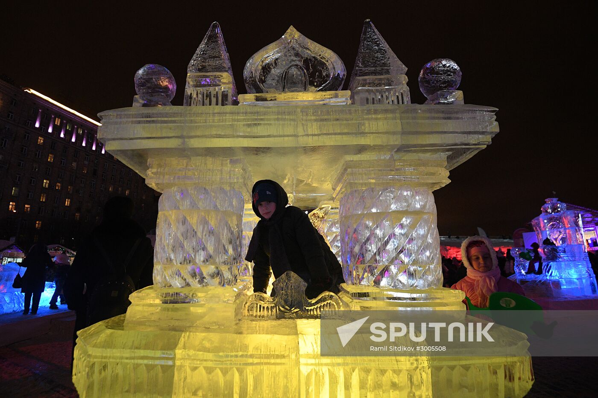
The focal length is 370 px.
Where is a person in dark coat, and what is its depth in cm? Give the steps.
Position in the image: (116, 251)
Edges: (73, 351), (132, 201)
Span in the image = √((132 - 73)² + (351 - 201)²) = 161 px
Real span ≈ 98.7 cm
Depth = focal length · real span / span in the image = 370 · 98.7 / 161 = 226.8 cm
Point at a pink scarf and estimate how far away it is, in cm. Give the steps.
Position in the image: (484, 283)
Edges: (482, 307), (486, 271)
Span in the image = √((486 - 482)² + (307 - 271)²) = 36 px
Real span ≈ 24.9 cm
Depth = focal length · real span / span in the image = 370 · 24.9 / 36 = 255.9 cm
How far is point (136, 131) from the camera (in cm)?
133.1
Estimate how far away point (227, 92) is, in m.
1.51
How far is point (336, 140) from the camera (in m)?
1.34
